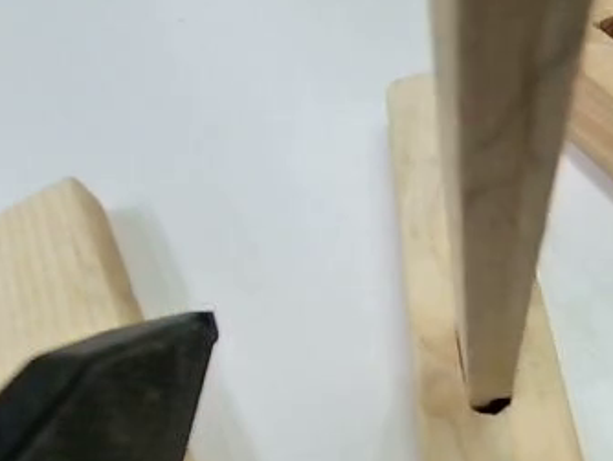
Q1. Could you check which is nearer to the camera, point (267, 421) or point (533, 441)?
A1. point (533, 441)

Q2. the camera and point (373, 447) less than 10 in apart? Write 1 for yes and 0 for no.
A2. 1

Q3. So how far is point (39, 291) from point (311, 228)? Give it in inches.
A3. approximately 3.5 in

